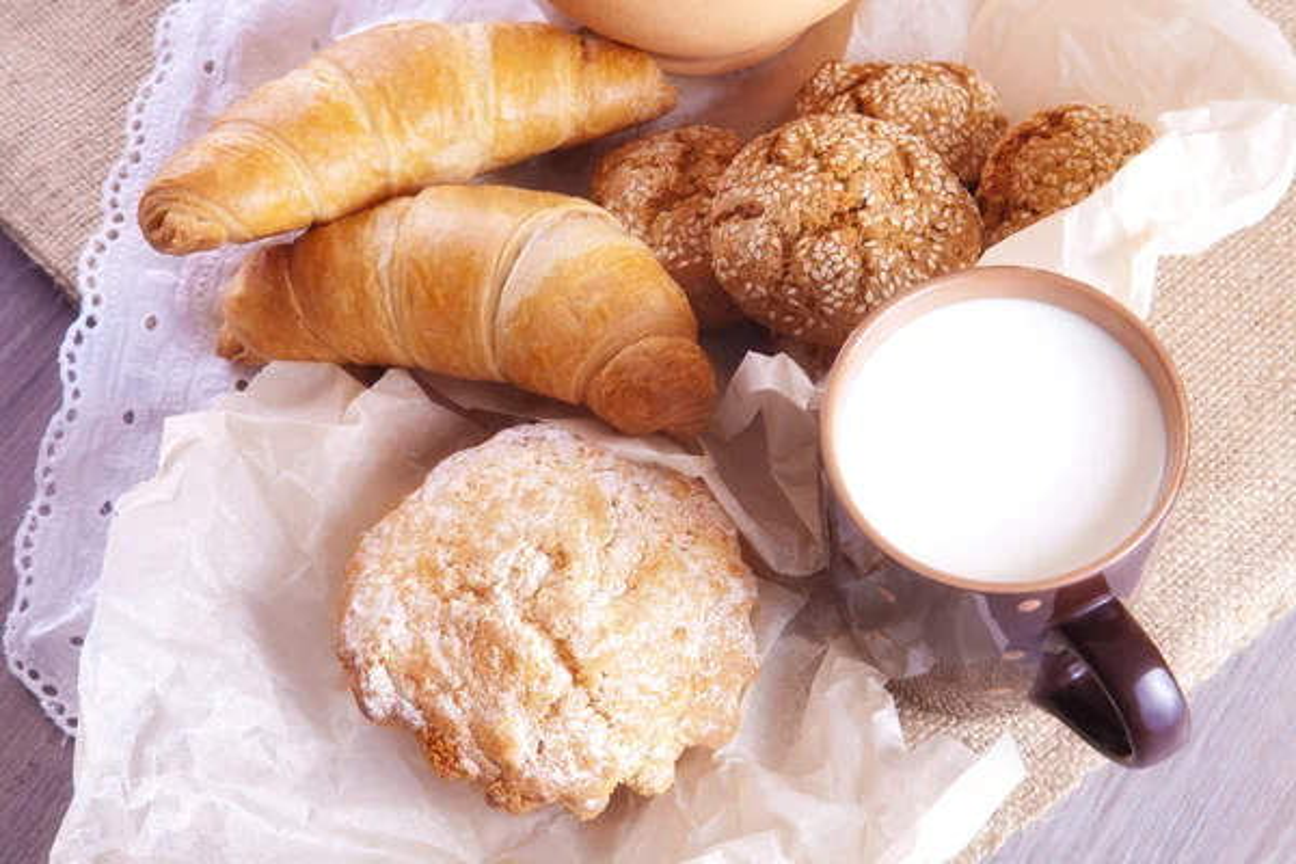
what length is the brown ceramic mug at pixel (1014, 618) 11.4 centimetres, roughly.
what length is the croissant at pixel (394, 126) 13.7 centimetres, roughly.
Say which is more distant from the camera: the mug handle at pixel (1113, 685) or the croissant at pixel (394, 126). The croissant lies farther out.
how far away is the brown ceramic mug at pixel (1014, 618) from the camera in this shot Somewhere near 45.5 centimetres.
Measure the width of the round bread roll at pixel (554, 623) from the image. Roughly 10.1 centimetres.
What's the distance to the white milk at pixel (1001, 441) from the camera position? Approximately 45.9 centimetres.
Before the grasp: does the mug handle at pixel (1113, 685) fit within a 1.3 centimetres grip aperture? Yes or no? no
